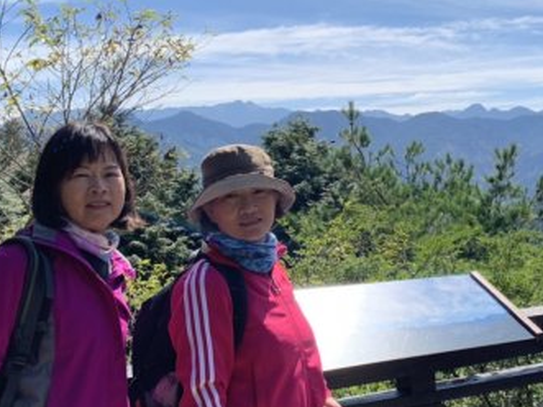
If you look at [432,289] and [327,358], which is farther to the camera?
[432,289]

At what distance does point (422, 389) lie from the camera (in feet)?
7.25

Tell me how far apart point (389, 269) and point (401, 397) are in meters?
4.58

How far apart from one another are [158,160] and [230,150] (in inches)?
498

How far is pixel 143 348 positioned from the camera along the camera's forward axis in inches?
70.6

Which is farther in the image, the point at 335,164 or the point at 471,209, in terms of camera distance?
the point at 335,164

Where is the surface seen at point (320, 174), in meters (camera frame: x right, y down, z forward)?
(1.55, -0.90, 26.79)

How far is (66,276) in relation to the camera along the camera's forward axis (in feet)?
5.17

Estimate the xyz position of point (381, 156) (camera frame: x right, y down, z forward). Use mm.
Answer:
(2543, -1081, 19599)

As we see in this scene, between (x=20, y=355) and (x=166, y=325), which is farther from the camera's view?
(x=166, y=325)

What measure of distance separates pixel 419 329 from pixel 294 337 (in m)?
0.55

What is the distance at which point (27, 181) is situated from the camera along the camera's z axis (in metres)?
9.20

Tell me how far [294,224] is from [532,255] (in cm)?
660

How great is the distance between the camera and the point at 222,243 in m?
1.78

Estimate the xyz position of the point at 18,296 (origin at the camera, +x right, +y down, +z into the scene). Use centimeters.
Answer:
(-42, 16, 149)

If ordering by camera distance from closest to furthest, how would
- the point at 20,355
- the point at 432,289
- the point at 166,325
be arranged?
1. the point at 20,355
2. the point at 166,325
3. the point at 432,289

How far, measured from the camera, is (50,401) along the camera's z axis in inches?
60.0

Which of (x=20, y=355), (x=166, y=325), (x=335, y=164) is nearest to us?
(x=20, y=355)

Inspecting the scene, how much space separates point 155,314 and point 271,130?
91.8ft

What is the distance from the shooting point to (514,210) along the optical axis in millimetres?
16543

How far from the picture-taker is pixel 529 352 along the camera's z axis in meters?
2.25

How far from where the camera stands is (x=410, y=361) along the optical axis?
212 centimetres

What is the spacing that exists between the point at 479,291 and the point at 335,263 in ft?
19.8
